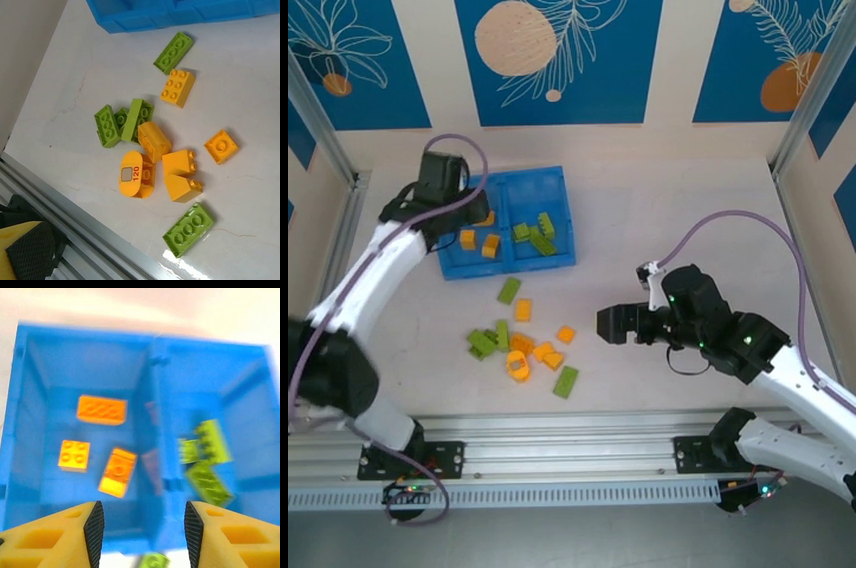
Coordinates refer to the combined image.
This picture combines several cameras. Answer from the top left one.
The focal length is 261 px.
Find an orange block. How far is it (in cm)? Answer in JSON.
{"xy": [154, 141], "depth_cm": 34.4}
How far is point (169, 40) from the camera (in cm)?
41.9
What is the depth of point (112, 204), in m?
0.395
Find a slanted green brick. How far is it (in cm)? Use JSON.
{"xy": [173, 52], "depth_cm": 39.7}
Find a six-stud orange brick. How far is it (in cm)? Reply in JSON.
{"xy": [178, 87], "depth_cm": 35.5}
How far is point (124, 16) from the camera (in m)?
0.411
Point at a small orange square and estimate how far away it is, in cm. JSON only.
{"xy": [221, 146], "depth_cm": 31.5}
